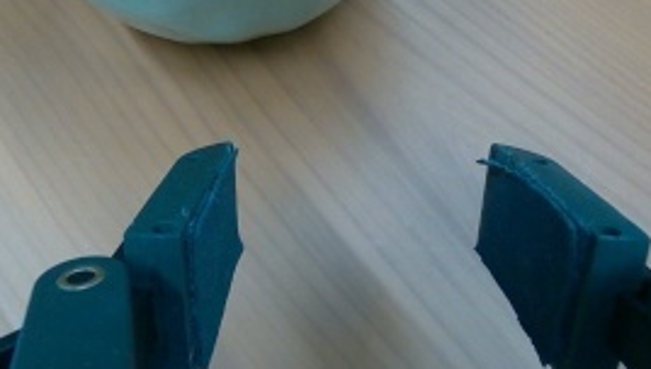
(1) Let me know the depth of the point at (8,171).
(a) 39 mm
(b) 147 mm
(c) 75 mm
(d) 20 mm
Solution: (b)
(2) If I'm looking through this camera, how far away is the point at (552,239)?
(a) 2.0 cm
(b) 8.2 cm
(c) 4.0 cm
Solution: (b)
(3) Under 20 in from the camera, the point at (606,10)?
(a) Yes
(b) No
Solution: (a)
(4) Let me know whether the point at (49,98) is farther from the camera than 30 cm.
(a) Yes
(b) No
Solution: (b)
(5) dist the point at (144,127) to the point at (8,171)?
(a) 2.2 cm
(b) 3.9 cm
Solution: (b)
